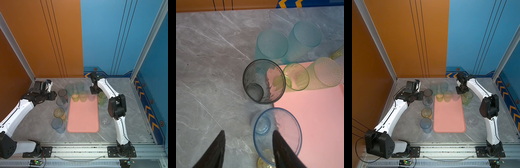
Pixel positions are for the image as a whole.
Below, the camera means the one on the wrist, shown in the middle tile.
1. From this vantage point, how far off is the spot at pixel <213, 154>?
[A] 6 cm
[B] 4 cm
[A]
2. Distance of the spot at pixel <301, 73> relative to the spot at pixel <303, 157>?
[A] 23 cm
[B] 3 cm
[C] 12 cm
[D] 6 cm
[A]
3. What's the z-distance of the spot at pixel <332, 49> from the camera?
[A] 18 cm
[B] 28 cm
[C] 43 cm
[C]
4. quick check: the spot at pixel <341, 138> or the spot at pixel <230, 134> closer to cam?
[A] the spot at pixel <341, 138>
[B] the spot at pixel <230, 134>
[B]
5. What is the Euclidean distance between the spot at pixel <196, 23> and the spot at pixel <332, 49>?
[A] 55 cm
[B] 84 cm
[A]
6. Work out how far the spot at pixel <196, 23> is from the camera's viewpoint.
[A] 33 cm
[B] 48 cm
[A]
